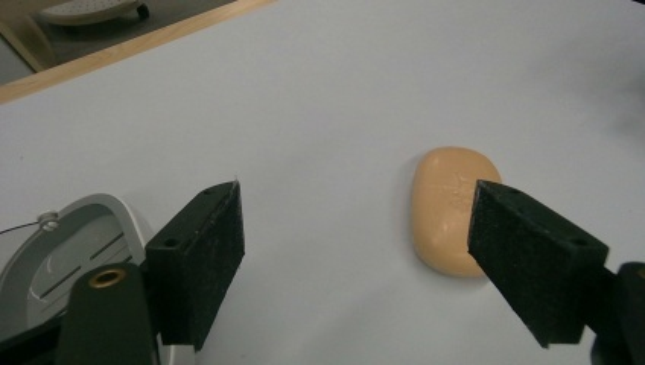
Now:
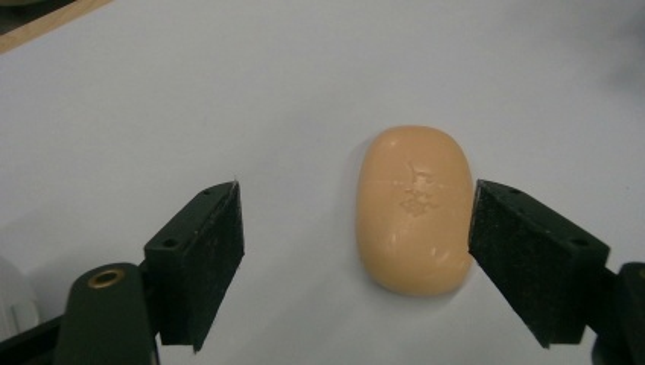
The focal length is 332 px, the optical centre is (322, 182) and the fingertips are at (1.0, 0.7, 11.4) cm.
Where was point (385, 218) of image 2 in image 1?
[437, 213]
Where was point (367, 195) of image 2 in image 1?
[420, 196]
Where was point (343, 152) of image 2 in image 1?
[395, 165]
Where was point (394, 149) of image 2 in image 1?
[441, 163]
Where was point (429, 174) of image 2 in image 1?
[471, 182]
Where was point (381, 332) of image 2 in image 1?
[431, 305]
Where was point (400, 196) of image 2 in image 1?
[449, 197]
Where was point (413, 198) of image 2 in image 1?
[459, 199]
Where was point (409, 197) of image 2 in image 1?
[456, 199]
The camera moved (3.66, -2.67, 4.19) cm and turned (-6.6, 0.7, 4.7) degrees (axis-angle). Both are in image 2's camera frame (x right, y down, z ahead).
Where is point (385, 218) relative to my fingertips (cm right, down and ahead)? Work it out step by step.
Same point in image 1: (437, 213)
Lens distortion: small
Without the rotation = (437, 213) rotated by (6.6, -0.7, -4.7) degrees = (433, 165)
Parallax in y = 165 - 218 = -53 px
Pixels from centre = 165 - 182 = -17 px
Depth = (focal length · move down - pixels from centre · move ahead) / parallax = (332 · (-2.67) - (-17) · 4.19) / (-53) = (-886.44 - (-71.23)) / (-53) = -815.21 / (-53) = 15.4 cm
Right of the camera = (x - centre x) · depth / focal length = (385 - 322) · 15.4 / 332 = 2.9 cm
Down from the camera = (y - centre y) · depth / focal length = (218 - 182) · 15.4 / 332 = 1.7 cm
From the fingertips = (right, down, depth) - fingertips = (2.9, 1.7, 15.4) - (1.0, 0.7, 11.4) = (1.9, 1.0, 4.0) cm
Would closing now pinch that exact spot? no
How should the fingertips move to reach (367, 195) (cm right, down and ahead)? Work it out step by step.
Same point in image 1: (420, 196)
Lens distortion: small
Without the rotation = (420, 196) rotated by (6.6, -0.7, -4.7) degrees = (415, 150)
Parallax in x = 415 - 367 = 48 px
Pixels from centre = 415 - 322 = 93 px
Depth = (focal length · move right - pixels from centre · move ahead) / parallax = (332 · 3.66 - 93 · 4.19) / 48 = (1215.12 - 389.67) / 48 = 825.45 / 48 = 17.2 cm
Right of the camera = (x - centre x) · depth / focal length = (367 - 322) · 17.2 / 332 = 2.3 cm
Down from the camera = (y - centre y) · depth / focal length = (195 - 182) · 17.2 / 332 = 0.7 cm
From the fingertips = (right, down, depth) - fingertips = (2.3, 0.7, 17.2) - (1.0, 0.7, 11.4) = (1.3, 0.0, 5.8) cm
Would closing now pinch that exact spot? no
